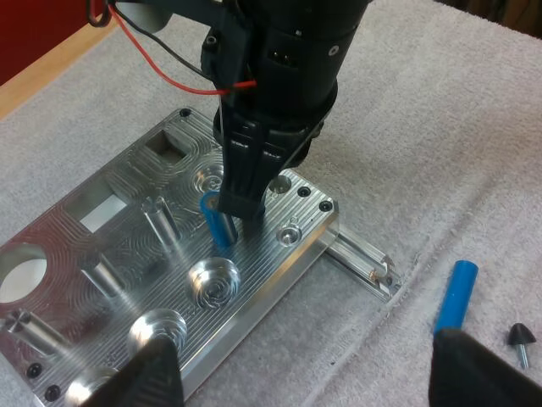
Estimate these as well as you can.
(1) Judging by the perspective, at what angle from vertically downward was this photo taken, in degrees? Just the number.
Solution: 35
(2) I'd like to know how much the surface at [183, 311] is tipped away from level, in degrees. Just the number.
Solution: 1
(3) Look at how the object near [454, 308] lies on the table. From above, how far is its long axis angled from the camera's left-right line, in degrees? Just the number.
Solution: 65
